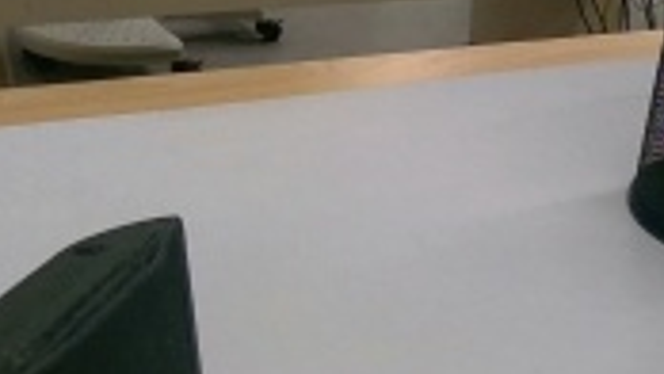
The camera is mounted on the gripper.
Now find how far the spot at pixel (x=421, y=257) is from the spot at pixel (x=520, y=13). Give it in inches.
62.6 in.
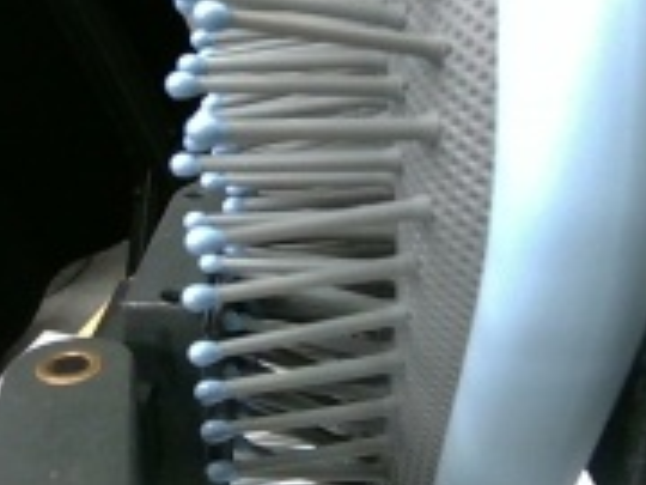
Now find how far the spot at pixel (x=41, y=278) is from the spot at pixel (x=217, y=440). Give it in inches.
60.3 in.
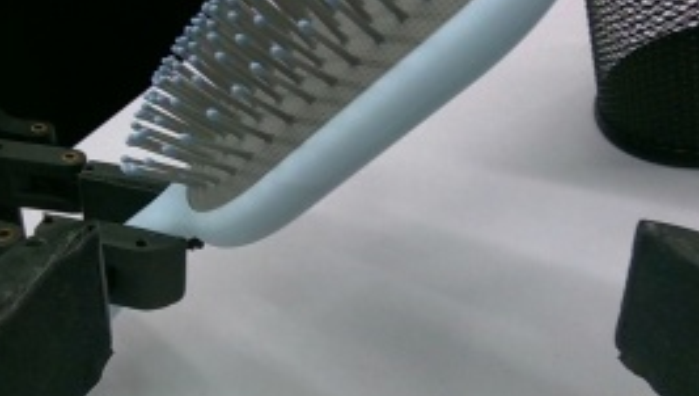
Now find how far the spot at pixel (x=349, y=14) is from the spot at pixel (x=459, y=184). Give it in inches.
5.1 in.
